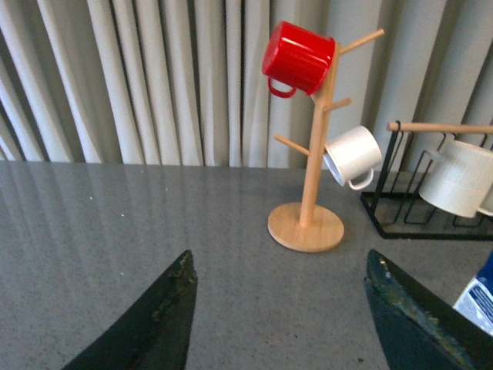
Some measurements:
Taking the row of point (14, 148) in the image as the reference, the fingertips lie below it.
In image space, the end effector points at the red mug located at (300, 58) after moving up.
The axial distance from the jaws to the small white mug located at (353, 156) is 32.6 centimetres.
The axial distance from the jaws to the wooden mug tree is 33.9 centimetres.
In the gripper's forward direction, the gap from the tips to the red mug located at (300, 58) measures 31.1 centimetres.
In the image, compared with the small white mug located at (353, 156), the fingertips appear lower.
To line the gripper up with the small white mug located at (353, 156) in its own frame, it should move 14.5 centimetres right and 10.9 centimetres down.
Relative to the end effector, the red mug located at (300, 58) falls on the right.
